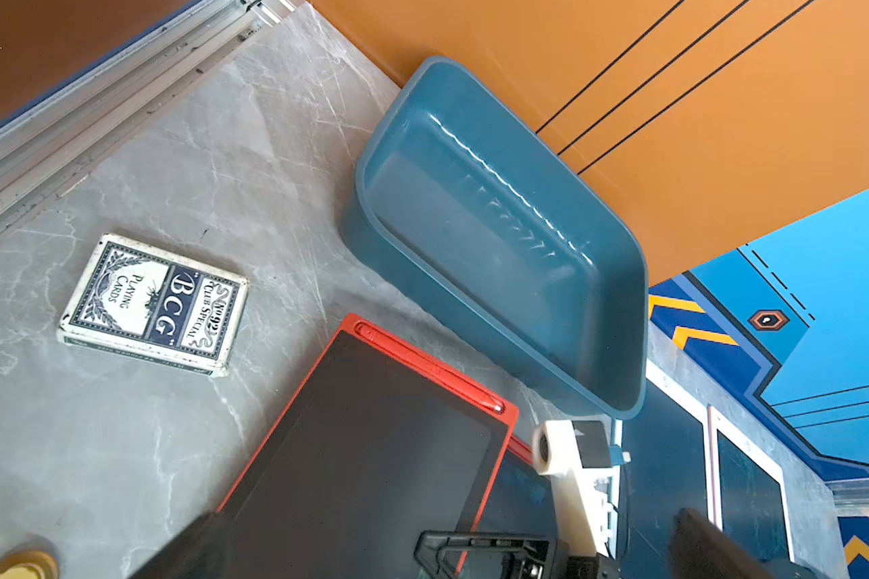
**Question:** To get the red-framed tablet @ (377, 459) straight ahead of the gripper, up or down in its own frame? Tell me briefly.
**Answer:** Go down.

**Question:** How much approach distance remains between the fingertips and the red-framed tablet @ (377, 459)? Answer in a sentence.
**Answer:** The red-framed tablet @ (377, 459) lies ahead of the gripper tips, along the gripper axis, by 6.3 inches.

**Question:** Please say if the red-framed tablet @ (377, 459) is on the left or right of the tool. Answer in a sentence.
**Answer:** Relative to the end effector, the red-framed tablet @ (377, 459) falls on the left.

